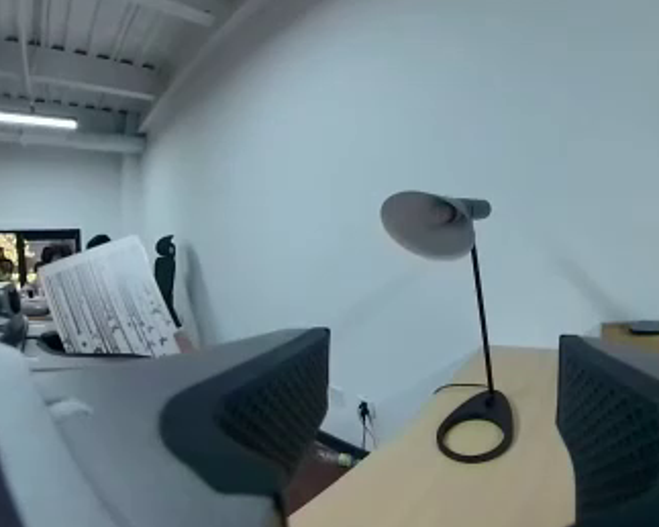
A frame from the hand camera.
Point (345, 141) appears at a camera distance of 119.5 cm.
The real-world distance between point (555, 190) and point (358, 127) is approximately 77.6 cm.
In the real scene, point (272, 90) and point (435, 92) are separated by 103.8 cm, point to point.
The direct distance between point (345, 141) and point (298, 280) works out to 71.8 cm.
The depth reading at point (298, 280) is 159.2 cm.
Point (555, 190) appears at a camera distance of 64.3 cm.
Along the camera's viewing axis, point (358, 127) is 113.2 cm out.
